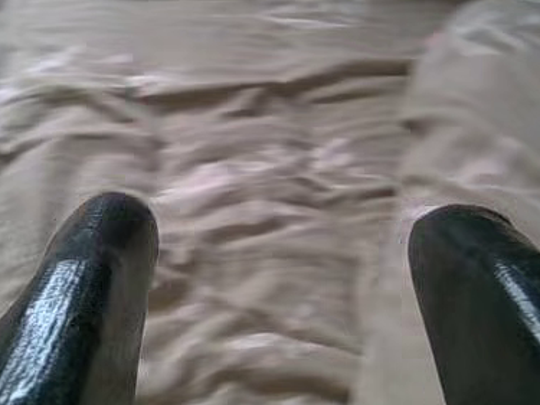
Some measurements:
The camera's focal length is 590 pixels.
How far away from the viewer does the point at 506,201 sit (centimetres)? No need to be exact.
39 cm
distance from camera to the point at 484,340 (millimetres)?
78 mm
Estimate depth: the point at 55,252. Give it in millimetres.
77 mm
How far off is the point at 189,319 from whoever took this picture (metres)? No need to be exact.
0.42 m
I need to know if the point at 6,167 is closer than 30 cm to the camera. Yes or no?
no
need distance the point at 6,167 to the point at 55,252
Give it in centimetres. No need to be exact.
47 cm
